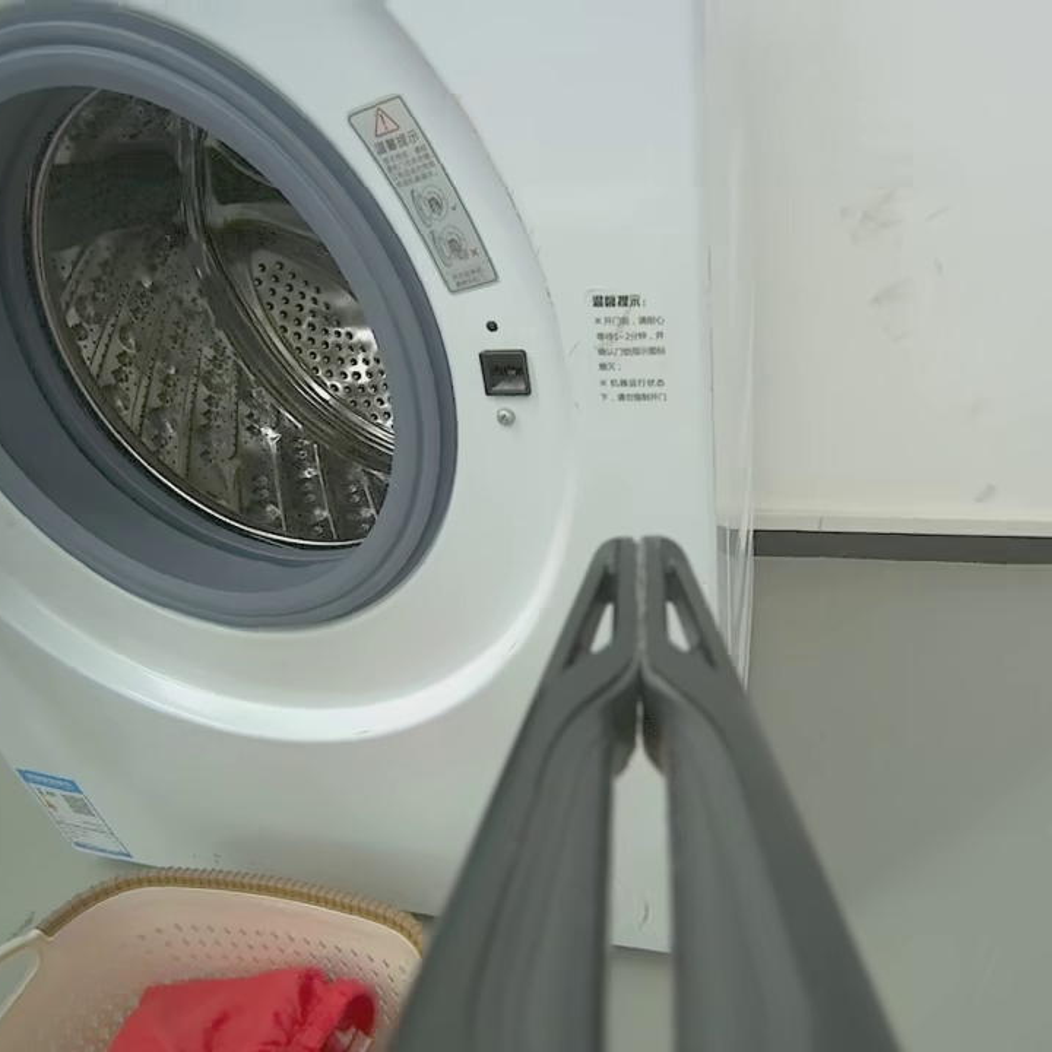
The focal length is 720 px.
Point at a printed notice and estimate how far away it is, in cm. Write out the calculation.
Pixel: (629, 385)
Endpoints: (626, 292), (626, 406)
Apparent size = 406 − 292 = 114 px
Real size ≈ 4.7 cm
Distance from the camera = focal length × real size / apparent size = 720 × 4.7 / 114 = 29.7 cm
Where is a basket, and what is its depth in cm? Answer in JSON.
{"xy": [168, 925], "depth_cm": 50.6}
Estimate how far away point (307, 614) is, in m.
0.448
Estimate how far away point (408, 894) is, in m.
0.568
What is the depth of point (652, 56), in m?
0.247
